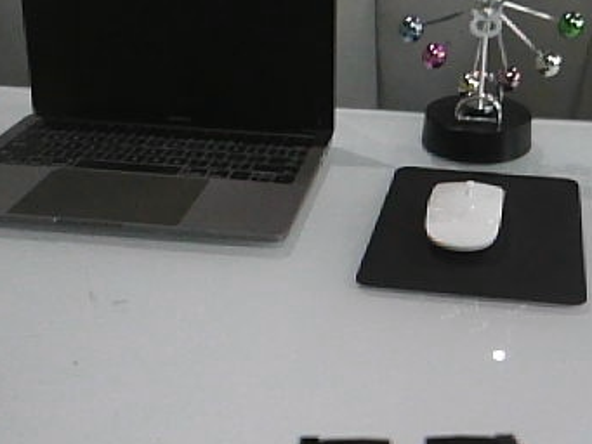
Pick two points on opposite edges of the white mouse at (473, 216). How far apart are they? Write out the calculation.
Physical span ≈ 5.6 cm
Opposite edges: (428, 211), (500, 220)
Span in the image = √((500 - 428)² + (220 - 211)²) = 73 px
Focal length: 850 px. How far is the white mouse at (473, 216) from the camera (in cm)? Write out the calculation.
Distance from the camera = focal length × physical span / span in the image = 850 × 5.6 / 73 = 65.2 cm
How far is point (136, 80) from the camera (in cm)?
83.1
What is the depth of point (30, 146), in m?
0.782
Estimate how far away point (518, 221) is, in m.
0.693
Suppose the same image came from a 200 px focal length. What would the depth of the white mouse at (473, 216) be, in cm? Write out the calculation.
Distance from the camera = focal length × physical span / span in the image = 200 × 5.6 / 73 = 15.3 cm
